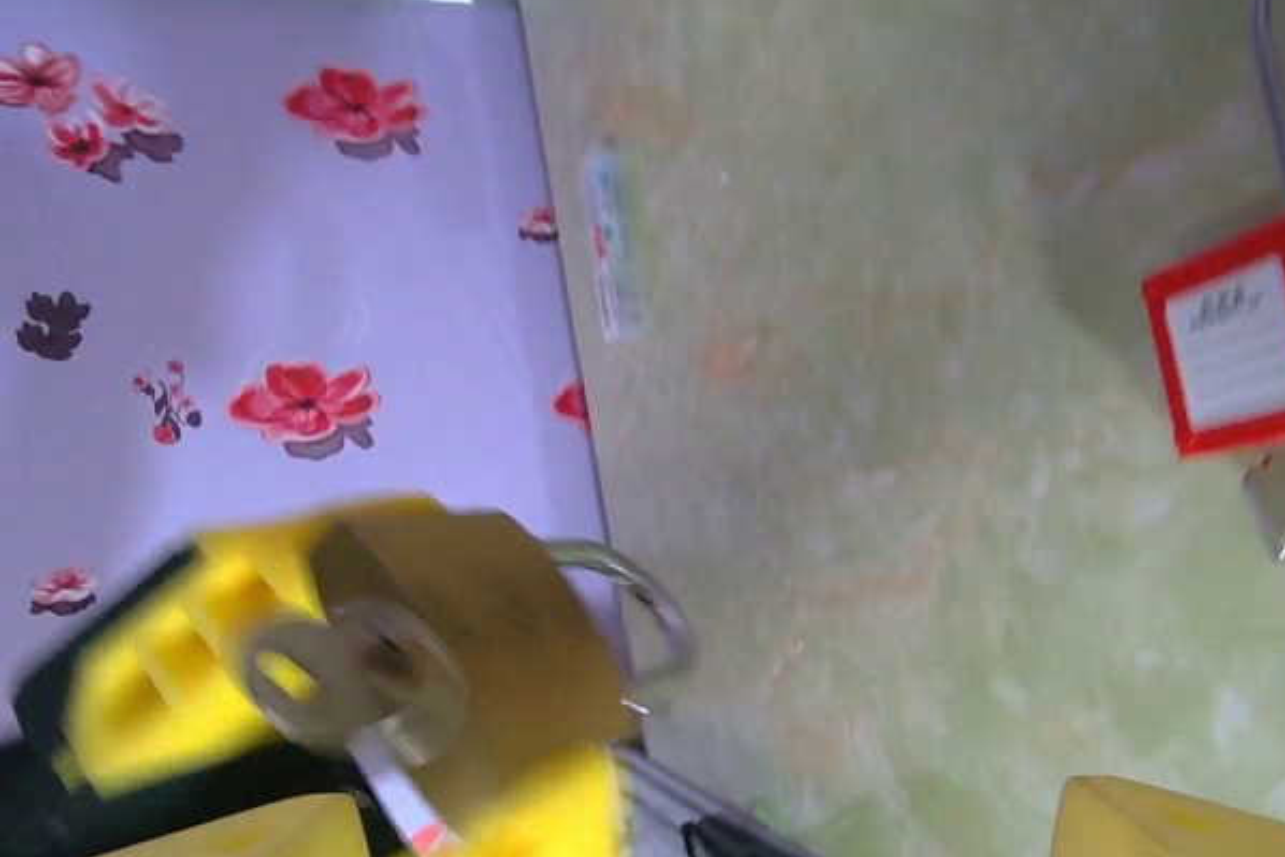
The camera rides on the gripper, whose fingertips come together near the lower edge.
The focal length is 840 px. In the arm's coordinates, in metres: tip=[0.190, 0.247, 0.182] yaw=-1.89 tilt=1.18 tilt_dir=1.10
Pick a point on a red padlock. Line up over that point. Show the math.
Red padlock: at (1258, 351)
Going straight down, the gripper lands: right of the image
Error right in the image: about -0.046 m
Error up in the image: about 0.038 m
Image right, in the arm's axes = (cos(yaw), sin(yaw)) = (cos(-1.89), sin(-1.89)) = (-0.314, -0.949)
Image up, in the arm's axes = (-sin(yaw), cos(yaw)) = (0.949, -0.314)
Move = error right * image right + error up * image up = -0.046 * (-0.314, -0.949) + 0.038 * (0.949, -0.314) = (0.051, 0.032) m
Goal = tip + move = (0.190, 0.247) + (0.051, 0.032) = (0.241, 0.279) m
Distance to move = sqrt(0.051^2 + 0.032^2) = 0.060 m
Lined up to begin with (within 0.02 m)? 0.060 >= 0.02, so no
